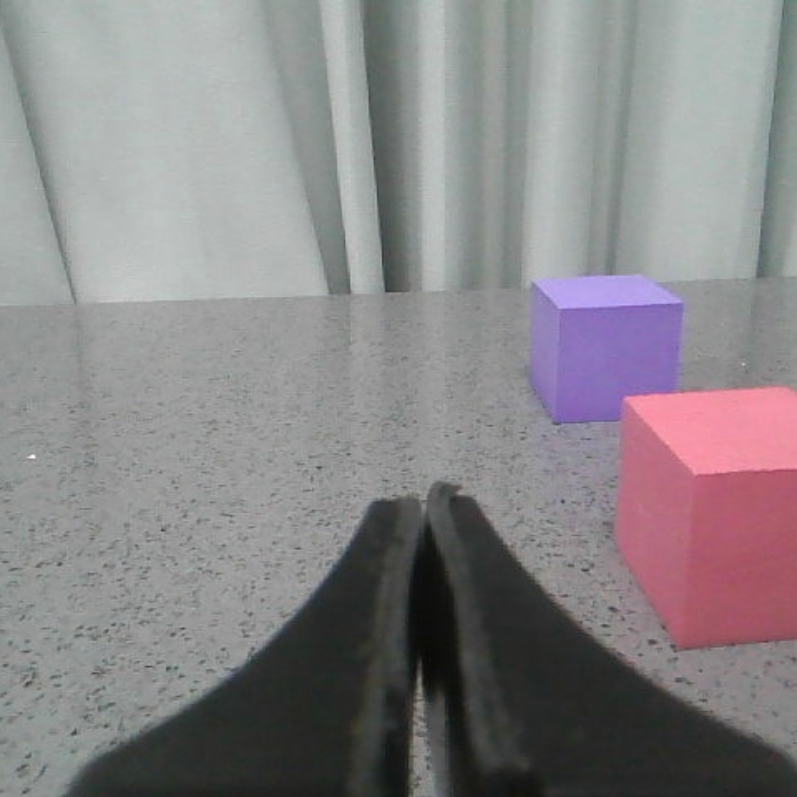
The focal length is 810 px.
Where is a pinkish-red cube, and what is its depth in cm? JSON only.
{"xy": [752, 498], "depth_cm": 23.1}
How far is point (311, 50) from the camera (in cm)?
62.1
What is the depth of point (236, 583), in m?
0.284
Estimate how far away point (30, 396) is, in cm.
45.7
